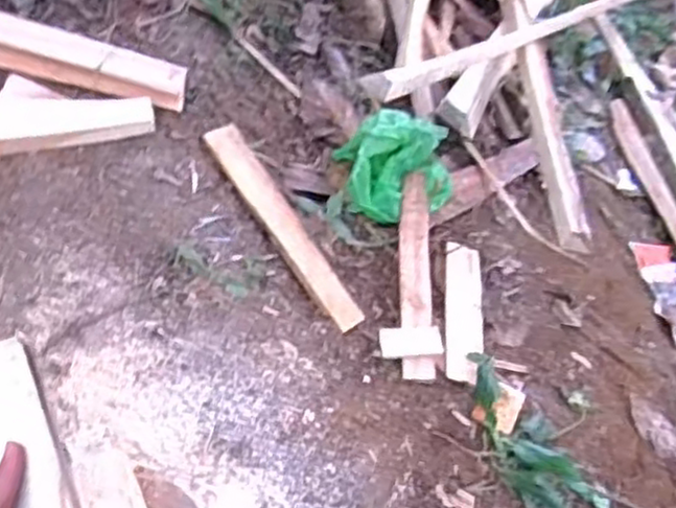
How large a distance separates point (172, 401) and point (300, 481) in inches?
5.71

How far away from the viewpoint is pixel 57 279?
30.59 inches

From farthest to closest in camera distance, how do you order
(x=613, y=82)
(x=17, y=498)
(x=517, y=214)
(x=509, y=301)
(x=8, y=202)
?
(x=613, y=82) → (x=517, y=214) → (x=509, y=301) → (x=8, y=202) → (x=17, y=498)

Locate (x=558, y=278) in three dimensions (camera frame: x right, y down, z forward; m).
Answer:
(0.305, 0.035, 1.102)

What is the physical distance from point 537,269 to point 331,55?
417 millimetres

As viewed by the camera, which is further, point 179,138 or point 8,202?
point 179,138

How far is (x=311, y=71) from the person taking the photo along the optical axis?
1.125 meters

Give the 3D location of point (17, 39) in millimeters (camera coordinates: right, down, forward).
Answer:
(-370, -247, 894)

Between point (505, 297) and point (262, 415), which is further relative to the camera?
point (505, 297)

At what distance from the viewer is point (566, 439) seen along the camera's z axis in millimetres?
927

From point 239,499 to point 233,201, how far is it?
413mm

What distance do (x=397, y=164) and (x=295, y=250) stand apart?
9.26 inches

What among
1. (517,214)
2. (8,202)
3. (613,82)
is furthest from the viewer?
(613,82)

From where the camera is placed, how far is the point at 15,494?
46.2 cm

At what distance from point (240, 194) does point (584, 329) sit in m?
0.495

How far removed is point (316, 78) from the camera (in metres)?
1.124

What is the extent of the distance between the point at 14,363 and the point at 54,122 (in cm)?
42.3

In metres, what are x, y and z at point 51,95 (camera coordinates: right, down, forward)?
(-0.324, -0.178, 0.875)

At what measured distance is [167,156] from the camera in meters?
0.894

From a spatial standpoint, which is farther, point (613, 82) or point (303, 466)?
point (613, 82)

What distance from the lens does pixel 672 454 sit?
0.982 metres

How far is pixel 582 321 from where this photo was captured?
3.503 feet

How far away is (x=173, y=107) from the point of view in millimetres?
906
